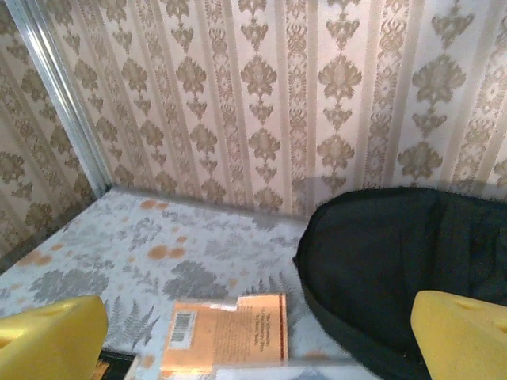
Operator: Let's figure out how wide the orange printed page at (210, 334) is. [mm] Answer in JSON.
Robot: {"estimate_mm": 84}
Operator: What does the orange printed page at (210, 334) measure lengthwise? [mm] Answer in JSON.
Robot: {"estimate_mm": 171}
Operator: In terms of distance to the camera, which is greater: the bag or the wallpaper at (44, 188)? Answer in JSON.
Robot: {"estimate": "wallpaper"}
